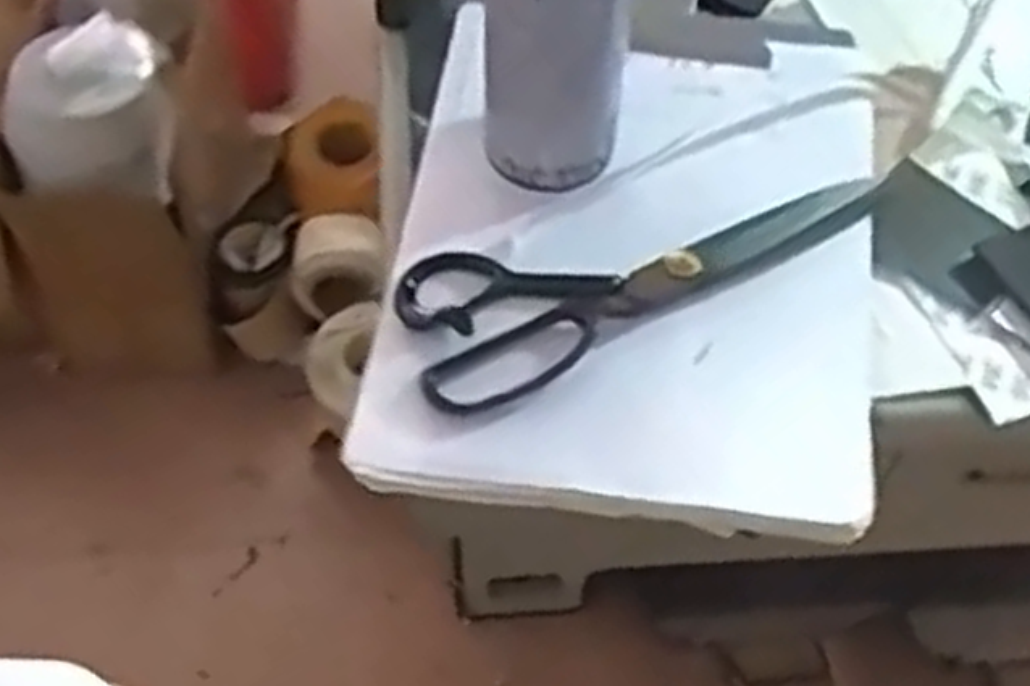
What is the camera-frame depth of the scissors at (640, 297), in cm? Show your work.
Edges: (393, 297), (872, 212)
Physical size parallel to the image plane ~ 22.8 cm
Size in the image = sqrt((872 - 393)**2 + (297 - 212)**2) = 486 px
Focal length ~ 1290 px
Depth = focal length * physical size / size in the image = 1290 * 22.8 / 486 = 60.5 cm
